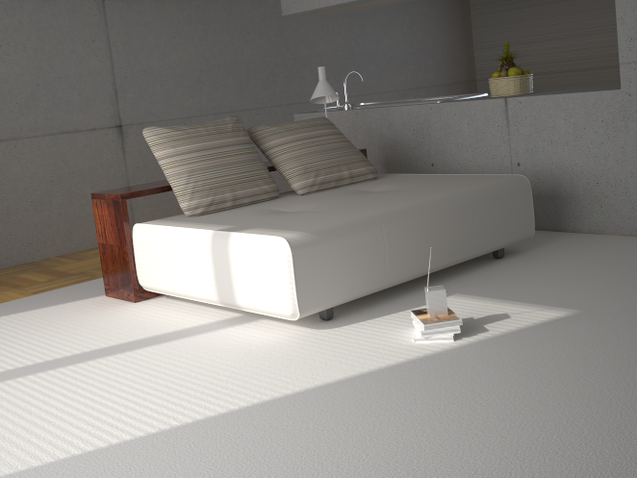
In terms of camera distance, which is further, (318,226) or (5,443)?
(318,226)

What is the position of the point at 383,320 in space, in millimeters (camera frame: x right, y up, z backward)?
(343, -430, -4529)

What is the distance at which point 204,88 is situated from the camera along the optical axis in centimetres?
864

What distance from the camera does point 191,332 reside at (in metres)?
4.72

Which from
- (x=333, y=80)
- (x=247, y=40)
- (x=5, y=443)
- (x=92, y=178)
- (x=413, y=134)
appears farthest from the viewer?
(x=333, y=80)

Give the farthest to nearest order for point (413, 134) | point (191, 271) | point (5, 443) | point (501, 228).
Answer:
point (413, 134)
point (501, 228)
point (191, 271)
point (5, 443)

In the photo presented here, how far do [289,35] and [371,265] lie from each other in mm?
5250

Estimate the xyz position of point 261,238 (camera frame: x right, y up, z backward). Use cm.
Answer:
(-30, 1, -448)

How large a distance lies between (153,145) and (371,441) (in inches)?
123

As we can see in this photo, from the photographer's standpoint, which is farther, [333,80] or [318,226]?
[333,80]

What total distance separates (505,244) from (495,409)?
96.9 inches

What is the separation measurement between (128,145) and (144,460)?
5400 millimetres

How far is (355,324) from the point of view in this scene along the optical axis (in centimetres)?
451

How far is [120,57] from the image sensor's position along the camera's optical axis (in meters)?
7.99

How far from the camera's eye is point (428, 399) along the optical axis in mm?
3384

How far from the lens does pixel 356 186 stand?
6.12m

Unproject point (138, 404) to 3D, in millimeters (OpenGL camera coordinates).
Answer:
(-774, -707, -3692)

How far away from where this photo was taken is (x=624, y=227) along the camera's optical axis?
594cm

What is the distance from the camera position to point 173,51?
837 centimetres

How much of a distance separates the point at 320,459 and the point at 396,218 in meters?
2.11

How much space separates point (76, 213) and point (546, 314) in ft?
16.0

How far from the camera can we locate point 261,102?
360 inches

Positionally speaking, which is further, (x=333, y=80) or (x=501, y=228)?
(x=333, y=80)
